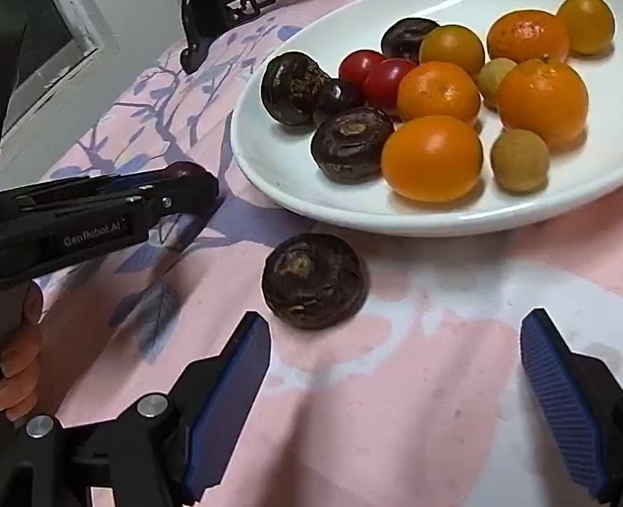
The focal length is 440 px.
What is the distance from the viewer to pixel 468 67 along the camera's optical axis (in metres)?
0.197

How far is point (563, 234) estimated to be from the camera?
0.146m

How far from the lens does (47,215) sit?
15.0 cm

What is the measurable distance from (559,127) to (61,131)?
4.471 feet

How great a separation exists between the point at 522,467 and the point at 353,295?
8.6cm

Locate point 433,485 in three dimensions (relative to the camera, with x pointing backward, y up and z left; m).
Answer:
(-0.116, -0.072, -0.033)

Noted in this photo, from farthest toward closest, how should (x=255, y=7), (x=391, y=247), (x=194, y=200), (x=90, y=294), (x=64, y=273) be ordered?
1. (x=255, y=7)
2. (x=64, y=273)
3. (x=90, y=294)
4. (x=194, y=200)
5. (x=391, y=247)

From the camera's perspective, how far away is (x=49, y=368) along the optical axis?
233 millimetres

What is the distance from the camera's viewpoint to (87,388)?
0.207 m

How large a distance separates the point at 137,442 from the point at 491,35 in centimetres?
23.2

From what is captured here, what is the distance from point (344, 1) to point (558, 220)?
0.367m

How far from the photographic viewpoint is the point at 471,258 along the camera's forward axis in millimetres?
159

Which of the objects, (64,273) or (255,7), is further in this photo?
(255,7)

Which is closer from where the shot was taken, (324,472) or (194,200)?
(324,472)

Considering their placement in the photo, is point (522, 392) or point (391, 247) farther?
point (391, 247)

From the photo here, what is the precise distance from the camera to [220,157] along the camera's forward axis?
0.931ft

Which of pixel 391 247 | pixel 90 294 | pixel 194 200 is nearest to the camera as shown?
pixel 391 247

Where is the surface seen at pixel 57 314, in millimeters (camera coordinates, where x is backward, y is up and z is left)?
(-263, -46, 179)

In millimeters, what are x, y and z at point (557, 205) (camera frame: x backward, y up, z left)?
(-117, 14, -75)

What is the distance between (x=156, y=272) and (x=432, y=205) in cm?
15.6

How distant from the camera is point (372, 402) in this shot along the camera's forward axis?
143 millimetres

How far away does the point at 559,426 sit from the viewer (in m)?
0.082

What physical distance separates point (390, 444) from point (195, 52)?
1.551 feet
